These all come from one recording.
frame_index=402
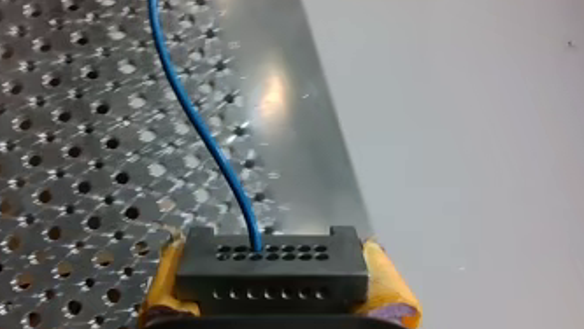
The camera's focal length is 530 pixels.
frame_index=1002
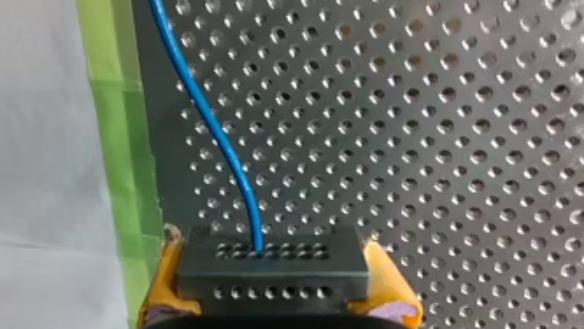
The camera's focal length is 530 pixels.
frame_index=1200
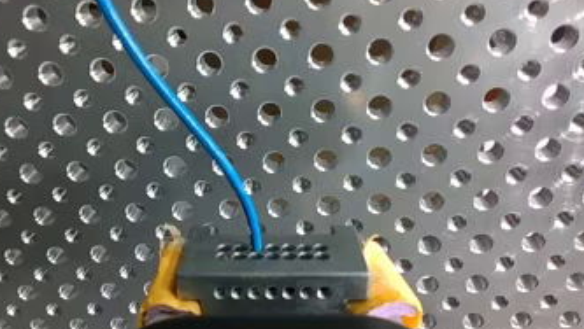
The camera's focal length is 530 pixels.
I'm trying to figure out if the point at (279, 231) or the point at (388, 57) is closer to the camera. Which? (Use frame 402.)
Looks like the point at (279, 231).
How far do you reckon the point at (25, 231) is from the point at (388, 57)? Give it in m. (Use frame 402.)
Just about 0.240m.
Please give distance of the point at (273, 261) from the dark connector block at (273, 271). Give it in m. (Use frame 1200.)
Roughly 0.004m.
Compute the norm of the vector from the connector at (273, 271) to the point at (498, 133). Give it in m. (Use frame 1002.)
Close to 0.246m.
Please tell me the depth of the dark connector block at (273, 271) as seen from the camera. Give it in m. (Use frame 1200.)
About 0.118m.
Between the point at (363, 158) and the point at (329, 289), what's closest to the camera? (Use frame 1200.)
That's the point at (329, 289).
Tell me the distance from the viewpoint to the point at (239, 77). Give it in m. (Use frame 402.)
It's about 0.308m away.
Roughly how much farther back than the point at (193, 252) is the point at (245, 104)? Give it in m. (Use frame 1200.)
It's 0.071m farther away.
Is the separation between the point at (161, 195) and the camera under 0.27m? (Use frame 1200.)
Yes.
